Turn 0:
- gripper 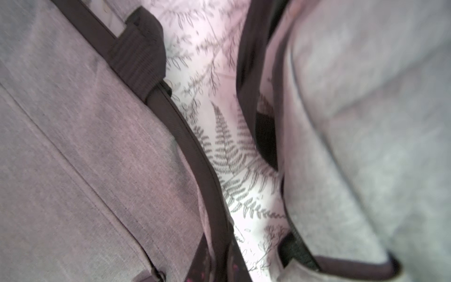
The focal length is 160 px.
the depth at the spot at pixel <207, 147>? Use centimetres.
12.4 centimetres.
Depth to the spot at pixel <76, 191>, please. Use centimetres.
12.7 centimetres.
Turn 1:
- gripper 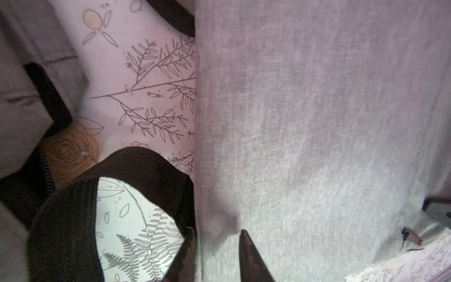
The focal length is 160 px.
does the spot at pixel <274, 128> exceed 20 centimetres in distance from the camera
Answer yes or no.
No.
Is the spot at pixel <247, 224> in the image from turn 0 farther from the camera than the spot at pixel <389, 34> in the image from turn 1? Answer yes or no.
Yes.
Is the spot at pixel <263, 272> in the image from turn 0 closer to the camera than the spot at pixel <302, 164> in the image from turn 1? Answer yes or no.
No.
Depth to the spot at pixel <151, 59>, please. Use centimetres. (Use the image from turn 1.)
10.0 centimetres.
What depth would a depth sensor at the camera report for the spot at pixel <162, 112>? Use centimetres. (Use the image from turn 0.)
11.2 centimetres.
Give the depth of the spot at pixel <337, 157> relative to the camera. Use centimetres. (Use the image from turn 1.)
10.1 centimetres.
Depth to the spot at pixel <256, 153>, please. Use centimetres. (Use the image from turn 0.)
11.9 centimetres.
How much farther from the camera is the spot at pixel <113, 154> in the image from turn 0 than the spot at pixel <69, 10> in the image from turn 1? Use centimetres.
3.6 centimetres.
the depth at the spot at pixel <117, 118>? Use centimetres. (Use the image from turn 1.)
10.1 centimetres.
